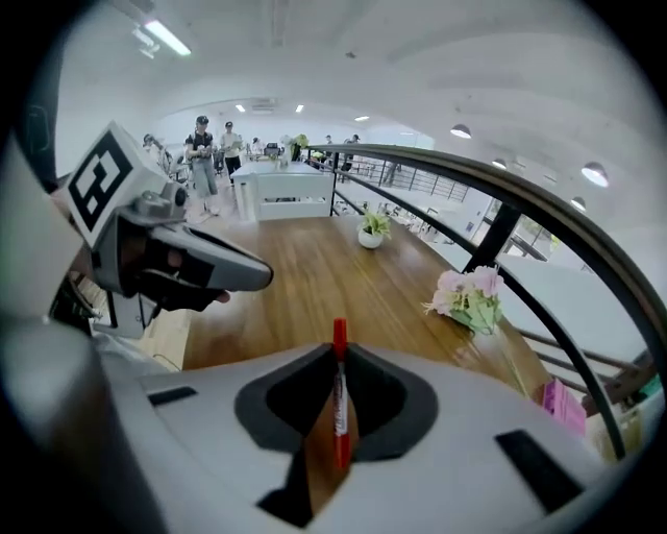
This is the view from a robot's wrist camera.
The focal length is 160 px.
Query: How far does the camera sit from the small potted plant at column 373, row 226?
Result: 36.3 centimeters or so.
Query: What's the actual width across the small potted plant at column 373, row 226?
Result: It's about 7.1 centimeters across.
Query: what depth is the red marker at column 341, row 336 at
Result: It's roughly 11.0 centimeters from the lens.
